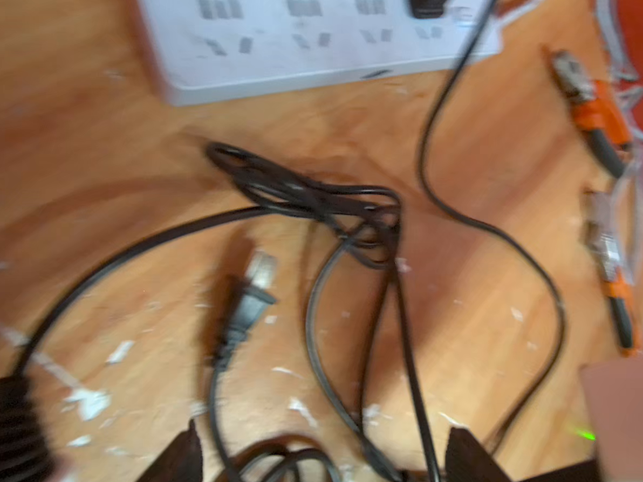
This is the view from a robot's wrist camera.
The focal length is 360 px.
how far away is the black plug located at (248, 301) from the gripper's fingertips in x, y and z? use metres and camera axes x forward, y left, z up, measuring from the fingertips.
(0.064, 0.032, 0.026)
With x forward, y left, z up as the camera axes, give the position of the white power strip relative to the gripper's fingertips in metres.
(0.063, 0.032, 0.136)
